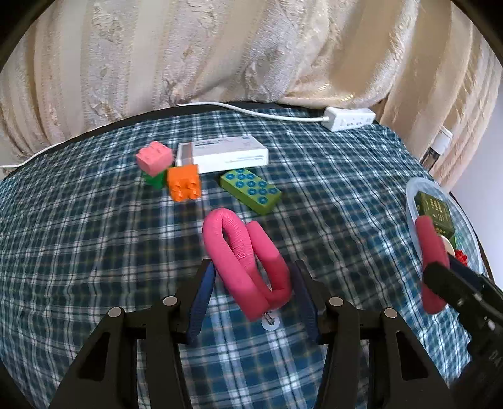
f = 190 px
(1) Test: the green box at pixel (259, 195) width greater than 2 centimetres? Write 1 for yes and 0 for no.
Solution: 1
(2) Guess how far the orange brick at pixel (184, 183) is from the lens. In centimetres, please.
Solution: 17.7
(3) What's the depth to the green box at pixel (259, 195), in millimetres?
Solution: 189
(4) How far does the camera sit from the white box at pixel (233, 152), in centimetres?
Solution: 19.6
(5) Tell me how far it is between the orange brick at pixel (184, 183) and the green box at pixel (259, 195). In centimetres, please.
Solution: 7.4
